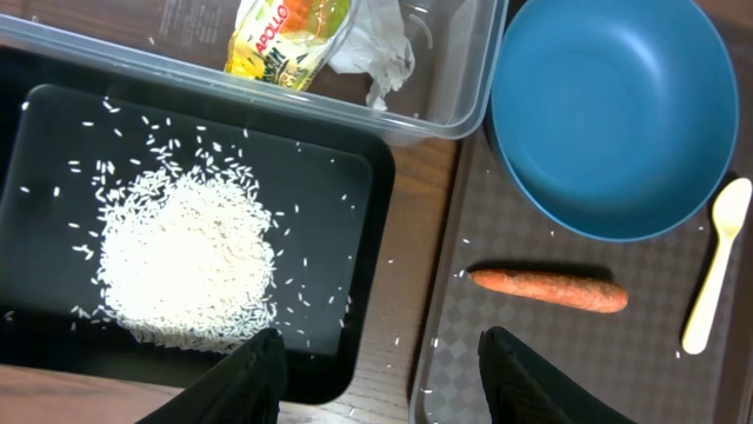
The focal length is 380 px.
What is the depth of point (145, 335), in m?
0.271
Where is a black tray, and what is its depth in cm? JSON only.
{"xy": [335, 234], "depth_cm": 29.3}
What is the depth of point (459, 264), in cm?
30.8
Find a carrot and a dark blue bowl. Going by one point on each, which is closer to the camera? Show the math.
Carrot: at (594, 295), depth: about 29.6 cm
Dark blue bowl: at (615, 105), depth: about 32.7 cm
Depths: 29.6 < 32.7
Closer to the camera: carrot
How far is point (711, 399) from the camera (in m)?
0.341
